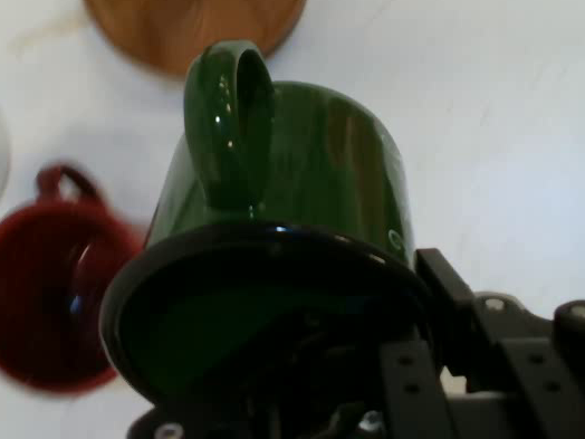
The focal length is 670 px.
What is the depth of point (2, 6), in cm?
46.9
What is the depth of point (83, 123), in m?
0.441
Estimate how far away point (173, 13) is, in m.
0.432
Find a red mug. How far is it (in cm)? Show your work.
Pixel: (40, 305)
Endpoints: (30, 388), (74, 167)
Span in pixels = √((74 - 30)² + (388 - 167)²) = 225 px
Actual span ≈ 12.3 cm
Depth = focal length · actual span / span in pixels = 670 · 12.3 / 225 = 36.6 cm
